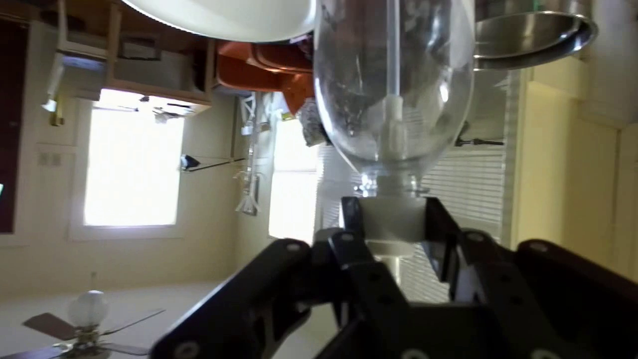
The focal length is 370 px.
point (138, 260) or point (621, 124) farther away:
point (138, 260)
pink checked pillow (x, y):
pink checked pillow not visible
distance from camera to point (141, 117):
4.05 m
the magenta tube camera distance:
magenta tube not found
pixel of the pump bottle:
(393, 124)
